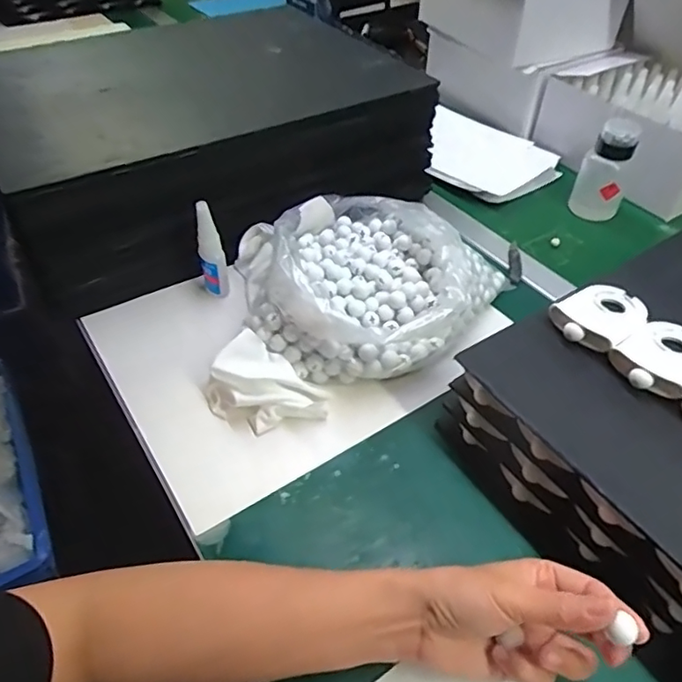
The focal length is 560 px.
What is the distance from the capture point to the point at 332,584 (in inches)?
13.66

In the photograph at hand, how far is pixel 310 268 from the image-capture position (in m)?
0.552

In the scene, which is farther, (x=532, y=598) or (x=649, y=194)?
(x=649, y=194)

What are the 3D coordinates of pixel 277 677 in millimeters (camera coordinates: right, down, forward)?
(-38, 205, 339)

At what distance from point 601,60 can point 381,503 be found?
748 millimetres

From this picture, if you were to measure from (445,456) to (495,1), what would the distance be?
78.3 centimetres

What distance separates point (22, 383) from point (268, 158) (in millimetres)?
697

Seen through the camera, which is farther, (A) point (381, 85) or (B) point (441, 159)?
(B) point (441, 159)

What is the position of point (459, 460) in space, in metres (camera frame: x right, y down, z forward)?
(0.100, 0.101, 0.470)

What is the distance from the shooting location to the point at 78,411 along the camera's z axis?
1.035 m

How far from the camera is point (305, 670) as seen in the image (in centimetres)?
33.8

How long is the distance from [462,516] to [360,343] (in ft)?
0.544

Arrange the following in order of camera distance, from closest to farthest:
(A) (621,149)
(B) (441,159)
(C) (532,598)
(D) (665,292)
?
(C) (532,598) < (D) (665,292) < (A) (621,149) < (B) (441,159)

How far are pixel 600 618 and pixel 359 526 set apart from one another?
0.187 meters

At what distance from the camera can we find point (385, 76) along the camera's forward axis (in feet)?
2.258

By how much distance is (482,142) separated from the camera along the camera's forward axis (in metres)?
0.812

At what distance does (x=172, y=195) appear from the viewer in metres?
0.570

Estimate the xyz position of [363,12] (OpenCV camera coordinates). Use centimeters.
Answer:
(4.9, -72.0, 121.9)

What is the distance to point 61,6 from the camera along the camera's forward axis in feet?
3.806

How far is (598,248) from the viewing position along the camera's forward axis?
2.300 feet

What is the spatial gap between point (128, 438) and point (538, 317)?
851 millimetres

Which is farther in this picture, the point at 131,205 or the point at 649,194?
the point at 649,194

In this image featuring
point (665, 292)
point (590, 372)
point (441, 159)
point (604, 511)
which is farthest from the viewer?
point (441, 159)
